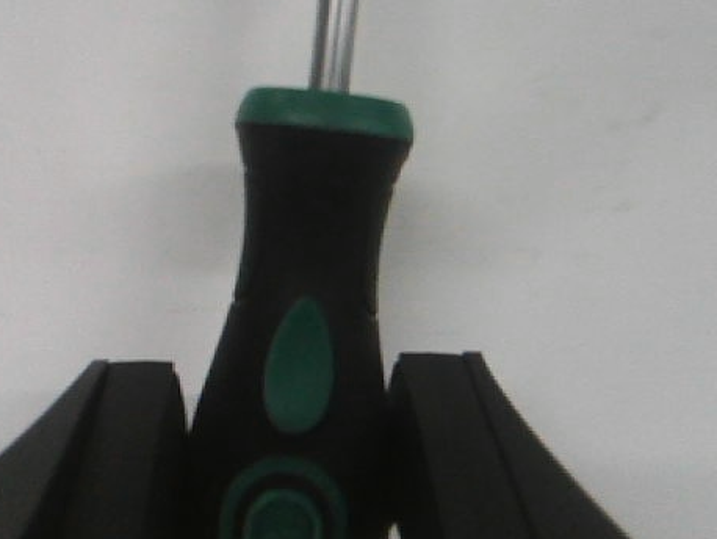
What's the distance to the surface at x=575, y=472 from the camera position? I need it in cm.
17.1 cm
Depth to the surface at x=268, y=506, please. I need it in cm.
9.6 cm
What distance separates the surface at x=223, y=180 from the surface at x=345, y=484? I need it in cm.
7.8 cm
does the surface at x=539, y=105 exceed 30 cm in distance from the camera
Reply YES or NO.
NO
